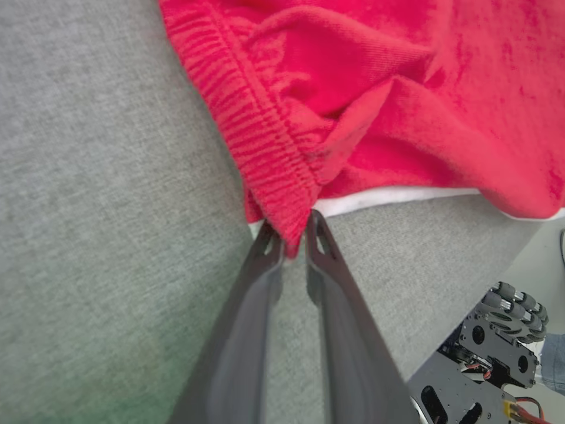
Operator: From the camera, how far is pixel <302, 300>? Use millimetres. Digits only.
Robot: 106
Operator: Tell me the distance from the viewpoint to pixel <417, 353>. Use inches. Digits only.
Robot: 5.2
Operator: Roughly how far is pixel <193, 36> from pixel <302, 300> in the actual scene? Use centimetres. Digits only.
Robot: 9.7
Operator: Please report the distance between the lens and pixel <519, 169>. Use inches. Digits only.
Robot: 5.5
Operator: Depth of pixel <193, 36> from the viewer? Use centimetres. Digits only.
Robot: 8.9
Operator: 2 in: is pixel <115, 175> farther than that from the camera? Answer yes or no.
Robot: yes
